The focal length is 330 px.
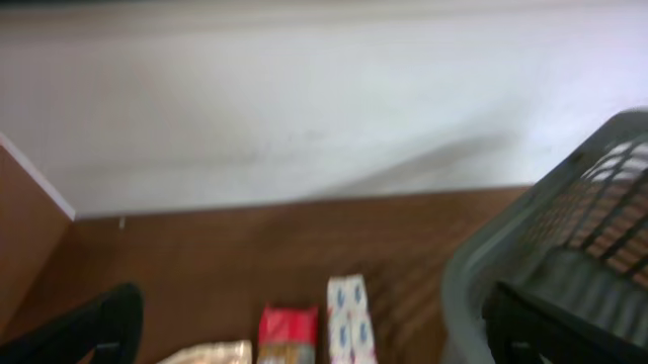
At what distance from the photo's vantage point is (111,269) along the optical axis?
599mm

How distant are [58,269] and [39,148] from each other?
22.5 centimetres

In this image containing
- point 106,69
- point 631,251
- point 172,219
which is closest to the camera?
point 106,69

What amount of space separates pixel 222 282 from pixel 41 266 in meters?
0.353

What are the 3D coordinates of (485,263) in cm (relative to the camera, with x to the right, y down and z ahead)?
(14.7, 7.4, 30.0)

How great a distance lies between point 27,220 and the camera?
23.31 inches

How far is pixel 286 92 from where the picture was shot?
1.702 ft

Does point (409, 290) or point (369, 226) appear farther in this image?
point (369, 226)

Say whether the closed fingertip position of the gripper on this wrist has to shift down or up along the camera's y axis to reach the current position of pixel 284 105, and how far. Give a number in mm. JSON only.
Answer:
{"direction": "up", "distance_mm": 160}

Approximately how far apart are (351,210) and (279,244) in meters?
0.160

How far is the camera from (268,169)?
63.0 cm

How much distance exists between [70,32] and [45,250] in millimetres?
423

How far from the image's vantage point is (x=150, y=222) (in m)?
0.672

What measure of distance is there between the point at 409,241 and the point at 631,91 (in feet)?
1.481

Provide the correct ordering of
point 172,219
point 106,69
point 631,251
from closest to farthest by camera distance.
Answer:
point 106,69, point 631,251, point 172,219

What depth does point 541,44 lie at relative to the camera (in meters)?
0.485

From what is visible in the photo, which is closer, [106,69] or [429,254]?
[106,69]

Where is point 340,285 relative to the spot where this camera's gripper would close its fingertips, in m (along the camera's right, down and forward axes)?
(0.023, 0.117, 0.385)

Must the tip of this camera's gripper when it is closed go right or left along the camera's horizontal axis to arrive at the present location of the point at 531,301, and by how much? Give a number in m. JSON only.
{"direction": "right", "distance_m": 0.049}

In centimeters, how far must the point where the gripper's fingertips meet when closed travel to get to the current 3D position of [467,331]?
20.5

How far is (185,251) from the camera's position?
2.037ft

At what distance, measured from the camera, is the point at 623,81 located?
21.10 inches

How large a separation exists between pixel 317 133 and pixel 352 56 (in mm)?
149

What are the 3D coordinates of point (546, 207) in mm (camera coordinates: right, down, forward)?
(230, 26, 339)

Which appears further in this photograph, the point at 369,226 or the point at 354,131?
the point at 369,226

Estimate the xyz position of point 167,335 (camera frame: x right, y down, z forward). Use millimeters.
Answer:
(-248, 239, 511)

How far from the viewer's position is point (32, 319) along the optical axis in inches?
21.20
